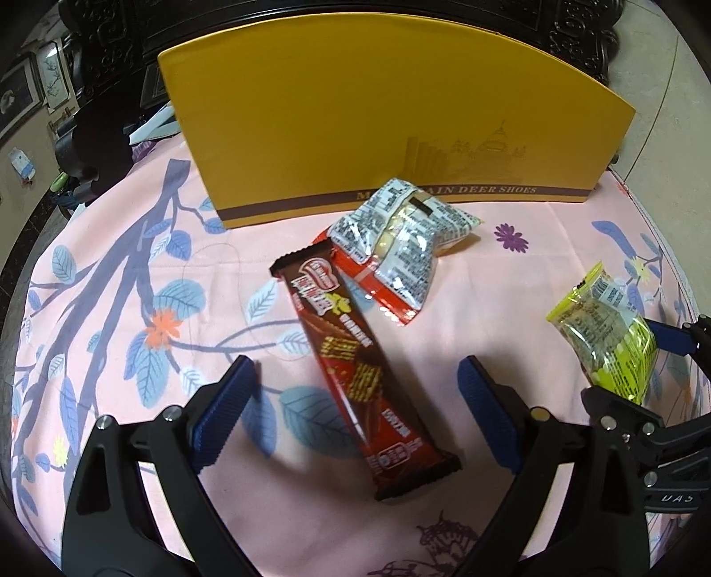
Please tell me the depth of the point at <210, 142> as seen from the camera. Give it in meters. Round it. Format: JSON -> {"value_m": 0.11}
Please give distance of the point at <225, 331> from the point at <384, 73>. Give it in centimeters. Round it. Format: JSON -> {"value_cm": 14}
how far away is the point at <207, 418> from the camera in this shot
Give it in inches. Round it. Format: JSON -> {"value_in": 3}
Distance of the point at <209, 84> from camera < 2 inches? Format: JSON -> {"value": false}
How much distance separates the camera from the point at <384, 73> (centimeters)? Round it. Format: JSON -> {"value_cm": 9}
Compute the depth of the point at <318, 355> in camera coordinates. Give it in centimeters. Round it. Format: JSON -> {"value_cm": 11}
